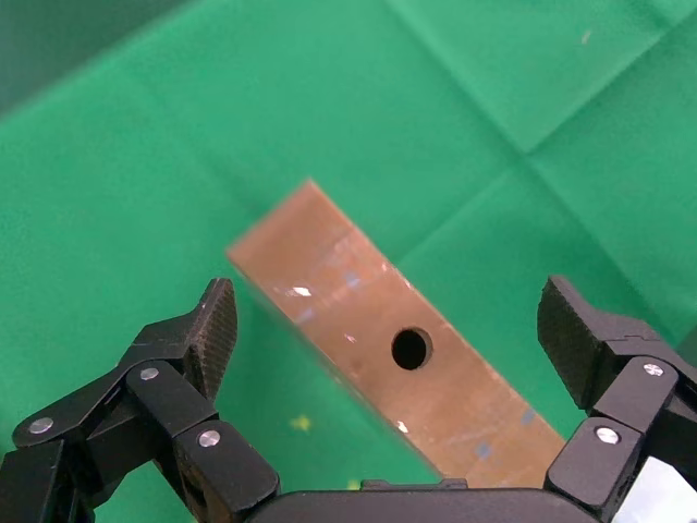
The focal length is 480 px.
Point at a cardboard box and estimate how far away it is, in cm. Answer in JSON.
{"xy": [305, 255], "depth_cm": 20.6}
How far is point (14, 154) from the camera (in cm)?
40.8
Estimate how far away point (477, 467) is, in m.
0.21
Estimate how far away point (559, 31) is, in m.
0.54
